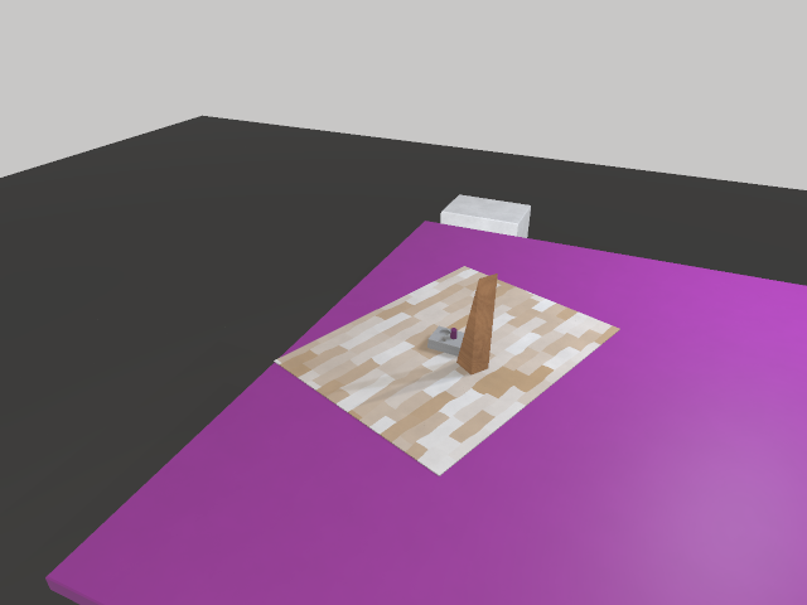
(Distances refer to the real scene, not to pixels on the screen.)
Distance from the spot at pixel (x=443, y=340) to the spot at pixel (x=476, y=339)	11.2 cm
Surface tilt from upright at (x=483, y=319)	0 degrees
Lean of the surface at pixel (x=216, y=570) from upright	90 degrees
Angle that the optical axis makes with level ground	30 degrees
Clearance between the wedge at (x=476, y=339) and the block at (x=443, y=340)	0.9 cm
